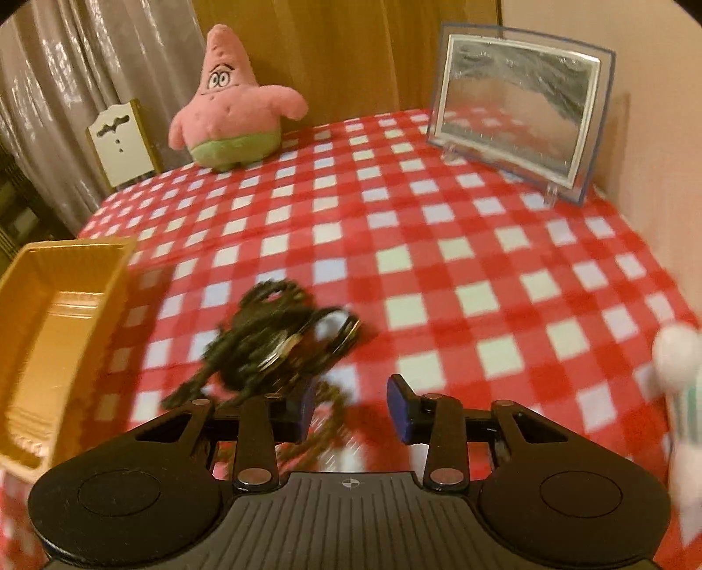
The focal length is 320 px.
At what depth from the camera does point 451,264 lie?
0.257 metres

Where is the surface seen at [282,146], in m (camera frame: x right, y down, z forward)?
(-0.113, -0.259, 0.494)

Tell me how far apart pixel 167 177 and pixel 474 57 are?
22.37 inches

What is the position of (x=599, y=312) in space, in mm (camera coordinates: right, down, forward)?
(188, 8, 196)

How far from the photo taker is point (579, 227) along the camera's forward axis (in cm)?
25.7

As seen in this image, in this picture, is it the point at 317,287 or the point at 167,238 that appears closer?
the point at 317,287

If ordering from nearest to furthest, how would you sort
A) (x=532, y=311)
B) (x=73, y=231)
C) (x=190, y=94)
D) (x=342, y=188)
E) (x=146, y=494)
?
(x=146, y=494) < (x=532, y=311) < (x=342, y=188) < (x=190, y=94) < (x=73, y=231)

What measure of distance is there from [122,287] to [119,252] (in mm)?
40

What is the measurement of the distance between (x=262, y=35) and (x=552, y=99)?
444mm

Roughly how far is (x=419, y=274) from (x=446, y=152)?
21.1cm

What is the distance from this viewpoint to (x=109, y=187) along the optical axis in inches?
50.52

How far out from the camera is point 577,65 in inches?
7.55

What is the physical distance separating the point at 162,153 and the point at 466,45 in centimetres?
148.2

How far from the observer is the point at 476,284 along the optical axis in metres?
0.238

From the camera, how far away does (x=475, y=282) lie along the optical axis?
0.240m

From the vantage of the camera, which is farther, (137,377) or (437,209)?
(437,209)

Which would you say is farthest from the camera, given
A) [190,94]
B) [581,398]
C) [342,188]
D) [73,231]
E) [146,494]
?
[73,231]

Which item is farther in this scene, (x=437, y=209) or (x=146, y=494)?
(x=437, y=209)

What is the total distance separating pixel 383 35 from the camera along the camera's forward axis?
0.403m

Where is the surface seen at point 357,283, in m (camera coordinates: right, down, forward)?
(0.006, -0.015, 0.262)

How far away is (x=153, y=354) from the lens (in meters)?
0.258

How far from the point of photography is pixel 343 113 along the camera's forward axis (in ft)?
1.685

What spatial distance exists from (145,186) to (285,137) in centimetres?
30.6
